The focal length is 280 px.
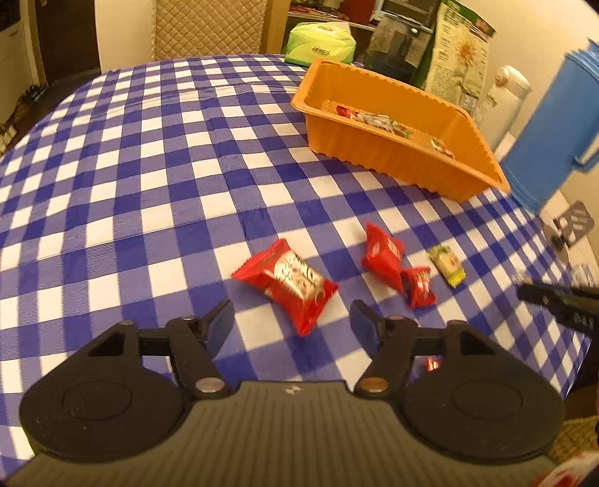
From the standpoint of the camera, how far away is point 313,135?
0.29 m

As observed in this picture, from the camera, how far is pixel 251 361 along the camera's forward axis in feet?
0.56

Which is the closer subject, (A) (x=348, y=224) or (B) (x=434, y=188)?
(A) (x=348, y=224)

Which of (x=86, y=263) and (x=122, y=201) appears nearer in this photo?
(x=86, y=263)

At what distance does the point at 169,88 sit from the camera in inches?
14.17

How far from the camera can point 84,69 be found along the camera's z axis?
5.953 ft

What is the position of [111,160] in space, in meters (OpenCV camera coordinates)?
(-0.200, -0.085, 0.254)

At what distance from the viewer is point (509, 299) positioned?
0.24 meters

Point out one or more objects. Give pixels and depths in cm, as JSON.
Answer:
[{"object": "large red snack packet", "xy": [286, 285], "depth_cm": 17.7}, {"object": "green tissue pack", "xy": [320, 43], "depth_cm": 44.5}]

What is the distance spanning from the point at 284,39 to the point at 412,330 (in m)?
1.08

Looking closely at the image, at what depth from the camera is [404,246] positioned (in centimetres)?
25.1

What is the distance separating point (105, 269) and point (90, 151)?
17.2 cm

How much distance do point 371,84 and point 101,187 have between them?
39.7 centimetres

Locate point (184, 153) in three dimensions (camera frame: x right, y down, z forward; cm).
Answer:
(-11.6, -9.0, 27.5)

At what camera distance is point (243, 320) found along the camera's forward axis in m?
0.19

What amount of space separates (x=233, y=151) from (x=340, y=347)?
22.2 cm

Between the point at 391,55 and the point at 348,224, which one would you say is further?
the point at 391,55

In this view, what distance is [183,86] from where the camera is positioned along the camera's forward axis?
0.37 m
